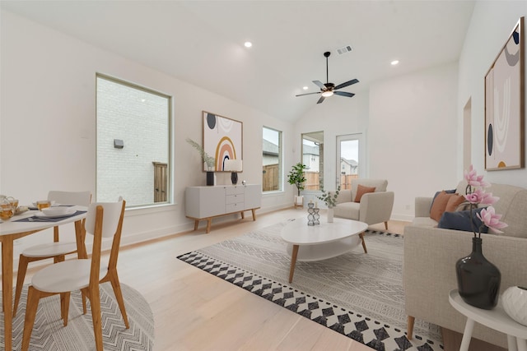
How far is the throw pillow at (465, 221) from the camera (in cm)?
135.4
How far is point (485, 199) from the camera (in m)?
1.025
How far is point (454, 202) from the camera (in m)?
2.398
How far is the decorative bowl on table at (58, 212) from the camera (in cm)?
139.5
